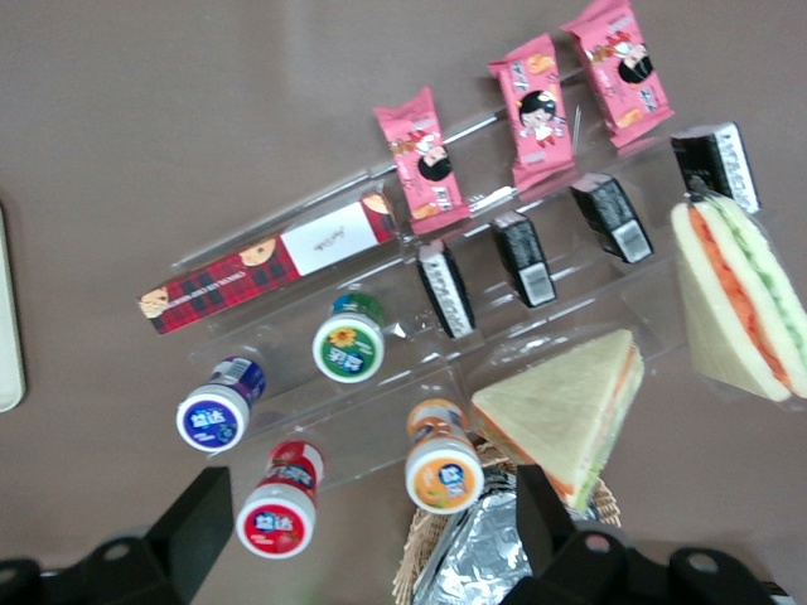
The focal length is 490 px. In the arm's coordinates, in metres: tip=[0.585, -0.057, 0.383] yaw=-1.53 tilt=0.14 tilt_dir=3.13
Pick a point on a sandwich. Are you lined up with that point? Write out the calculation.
Sandwich: at (556, 415)
Spot straight below the gripper: (402, 264)
Offset right in the picture ≈ 0.114 m
Offset up in the picture ≈ -0.084 m
Picture right, in the arm's axes = (cos(yaw), sin(yaw)) = (cos(-1.53), sin(-1.53)) = (0.041, -0.999)
Picture up, in the arm's axes = (-sin(yaw), cos(yaw)) = (0.999, 0.041)
Move = offset right × picture right + offset up × picture up = 0.114 × (0.041, -0.999) + (-0.084) × (0.999, 0.041) = (-0.079, -0.117) m
Target = tip + move = (0.585, -0.057) + (-0.079, -0.117) = (0.506, -0.174) m
Distance to move = √((-0.079)² + (-0.117)²) = 0.141 m
Lined up (within 0.02 m)? 0.141 ≥ 0.02, so no
